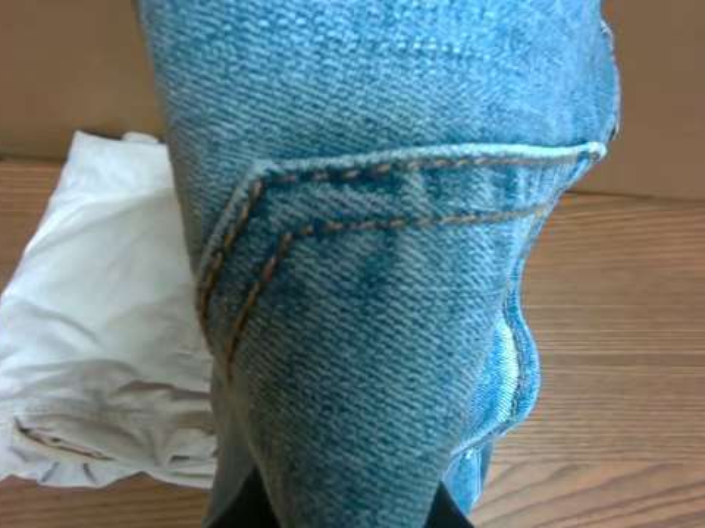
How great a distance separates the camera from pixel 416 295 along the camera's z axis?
66mm

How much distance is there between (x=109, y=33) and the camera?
29.2cm

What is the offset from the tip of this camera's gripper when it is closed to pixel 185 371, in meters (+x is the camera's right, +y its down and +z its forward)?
(-0.123, 0.048, 0.262)

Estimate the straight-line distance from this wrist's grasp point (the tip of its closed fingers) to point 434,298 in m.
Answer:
0.04

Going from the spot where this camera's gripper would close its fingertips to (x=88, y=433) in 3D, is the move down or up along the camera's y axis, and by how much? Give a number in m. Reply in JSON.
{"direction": "down", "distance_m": 0.078}

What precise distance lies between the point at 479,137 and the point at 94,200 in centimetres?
39.8

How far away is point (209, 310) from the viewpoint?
0.07 m

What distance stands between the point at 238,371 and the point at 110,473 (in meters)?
0.34

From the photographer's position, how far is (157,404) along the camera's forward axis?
342mm

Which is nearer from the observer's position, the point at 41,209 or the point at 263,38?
the point at 263,38

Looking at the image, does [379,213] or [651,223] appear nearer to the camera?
[379,213]

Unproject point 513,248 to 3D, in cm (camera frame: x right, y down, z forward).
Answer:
(2.5, -0.2, 7.5)

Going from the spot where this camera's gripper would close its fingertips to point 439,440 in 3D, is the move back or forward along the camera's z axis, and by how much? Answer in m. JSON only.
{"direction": "back", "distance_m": 0.025}

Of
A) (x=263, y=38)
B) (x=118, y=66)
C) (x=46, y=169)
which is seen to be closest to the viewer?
(x=263, y=38)

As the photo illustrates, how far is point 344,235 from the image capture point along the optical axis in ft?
0.21

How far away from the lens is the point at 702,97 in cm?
34.2

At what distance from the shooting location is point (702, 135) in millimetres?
386

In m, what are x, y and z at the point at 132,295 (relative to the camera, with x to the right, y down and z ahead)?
(-0.173, 0.025, 0.372)

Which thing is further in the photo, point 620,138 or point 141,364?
point 620,138

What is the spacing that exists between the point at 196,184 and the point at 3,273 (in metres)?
0.42

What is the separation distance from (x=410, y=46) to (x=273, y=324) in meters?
0.04

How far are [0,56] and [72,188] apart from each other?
4.26 inches

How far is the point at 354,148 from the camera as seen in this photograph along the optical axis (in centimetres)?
6.5

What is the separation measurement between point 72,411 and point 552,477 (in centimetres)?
37.1

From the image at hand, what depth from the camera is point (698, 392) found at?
43.5 centimetres

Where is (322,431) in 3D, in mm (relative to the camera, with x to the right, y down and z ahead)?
(-4, 23, 66)

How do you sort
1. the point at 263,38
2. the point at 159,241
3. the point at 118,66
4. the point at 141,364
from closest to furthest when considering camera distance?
the point at 263,38, the point at 118,66, the point at 141,364, the point at 159,241
